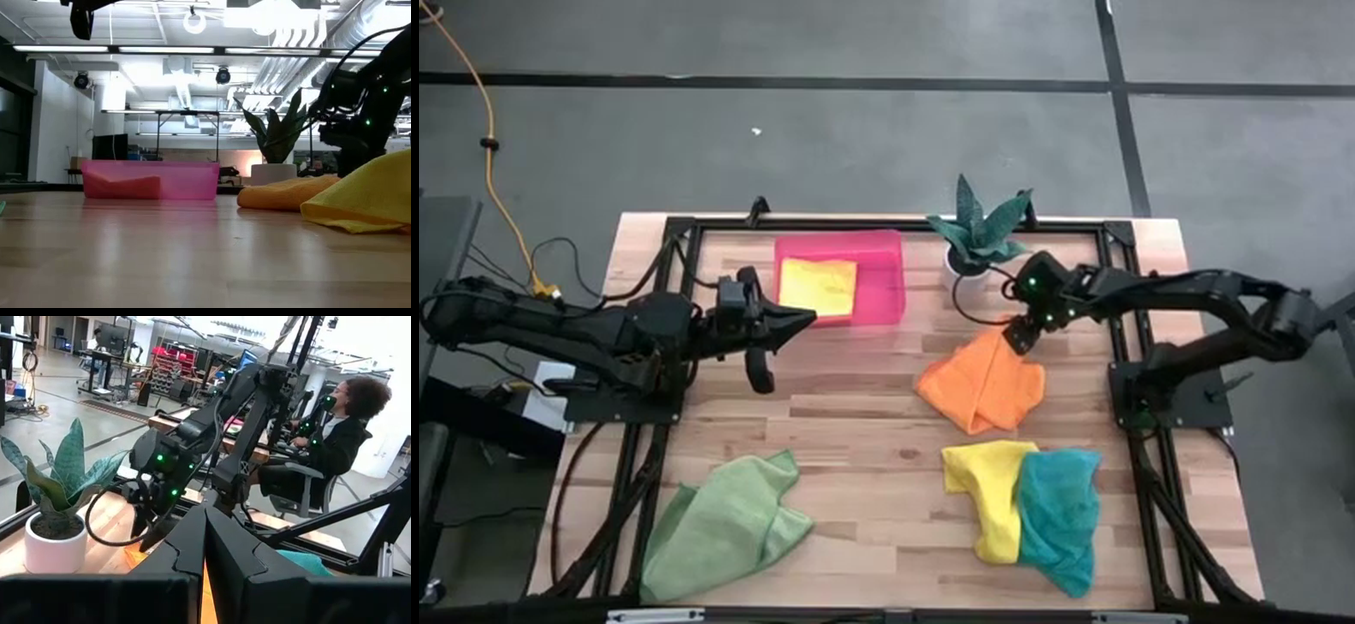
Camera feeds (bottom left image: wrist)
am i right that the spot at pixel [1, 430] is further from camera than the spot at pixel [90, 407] no
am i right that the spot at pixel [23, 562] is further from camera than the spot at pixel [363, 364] no
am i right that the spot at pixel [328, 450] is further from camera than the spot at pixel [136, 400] no
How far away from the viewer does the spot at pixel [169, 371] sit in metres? 4.92m
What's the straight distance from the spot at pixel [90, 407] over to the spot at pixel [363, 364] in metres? 4.65m
